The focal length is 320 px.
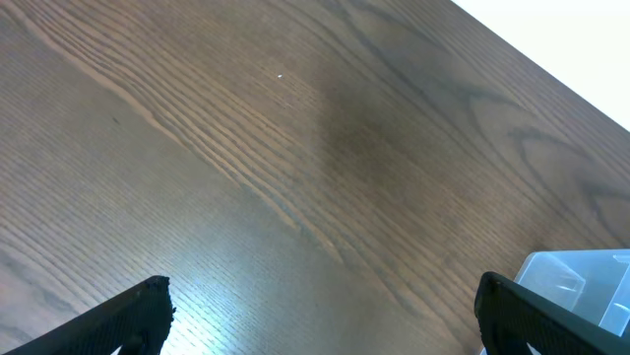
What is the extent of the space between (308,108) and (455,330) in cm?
30.3

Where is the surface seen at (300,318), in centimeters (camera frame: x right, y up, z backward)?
(-1.7, -14.7, -33.7)

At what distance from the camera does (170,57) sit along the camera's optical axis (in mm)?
359

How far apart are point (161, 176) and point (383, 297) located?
0.27 metres

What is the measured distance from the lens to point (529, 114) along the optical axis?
41.5 centimetres

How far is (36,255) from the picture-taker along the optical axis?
310 mm

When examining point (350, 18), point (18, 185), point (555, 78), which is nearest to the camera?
point (18, 185)

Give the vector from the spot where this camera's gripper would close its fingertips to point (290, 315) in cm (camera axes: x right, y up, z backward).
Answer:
(-2.6, -11.0, -24.1)

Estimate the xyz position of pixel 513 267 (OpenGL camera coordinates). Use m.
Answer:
(0.236, -0.107, -0.381)

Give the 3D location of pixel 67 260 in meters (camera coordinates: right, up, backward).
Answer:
(-0.247, -0.081, -0.313)

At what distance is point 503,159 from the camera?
40.0cm

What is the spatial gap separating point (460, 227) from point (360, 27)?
10.77 inches

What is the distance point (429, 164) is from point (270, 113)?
198 millimetres

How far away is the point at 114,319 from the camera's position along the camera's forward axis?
7.0 cm

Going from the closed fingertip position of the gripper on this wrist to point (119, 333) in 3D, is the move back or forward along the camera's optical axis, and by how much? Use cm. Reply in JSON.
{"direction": "back", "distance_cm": 2.3}

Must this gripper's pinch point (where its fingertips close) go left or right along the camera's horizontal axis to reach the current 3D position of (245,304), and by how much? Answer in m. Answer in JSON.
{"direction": "left", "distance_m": 0.073}

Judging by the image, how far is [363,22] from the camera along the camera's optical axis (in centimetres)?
40.0

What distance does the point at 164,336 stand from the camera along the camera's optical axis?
0.09 metres

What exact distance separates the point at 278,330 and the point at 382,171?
20.9cm

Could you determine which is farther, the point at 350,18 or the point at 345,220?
the point at 350,18

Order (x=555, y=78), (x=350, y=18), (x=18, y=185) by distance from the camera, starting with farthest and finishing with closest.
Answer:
(x=555, y=78) > (x=350, y=18) > (x=18, y=185)

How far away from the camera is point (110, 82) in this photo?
34.5 cm

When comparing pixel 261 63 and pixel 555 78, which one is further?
pixel 555 78

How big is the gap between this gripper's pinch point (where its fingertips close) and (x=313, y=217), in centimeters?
26.0

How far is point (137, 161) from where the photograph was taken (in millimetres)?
337

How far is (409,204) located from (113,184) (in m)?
0.32
